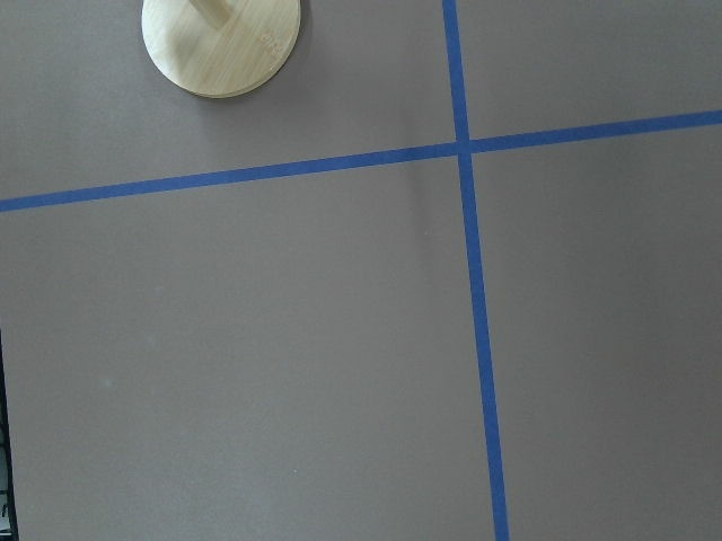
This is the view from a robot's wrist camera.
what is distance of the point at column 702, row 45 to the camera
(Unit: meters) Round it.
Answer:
0.37
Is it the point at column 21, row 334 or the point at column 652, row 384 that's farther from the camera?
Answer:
point at column 21, row 334
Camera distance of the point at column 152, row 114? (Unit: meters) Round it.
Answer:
0.43
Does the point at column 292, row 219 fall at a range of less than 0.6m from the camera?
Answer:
Yes
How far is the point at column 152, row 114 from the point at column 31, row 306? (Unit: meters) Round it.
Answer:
0.19
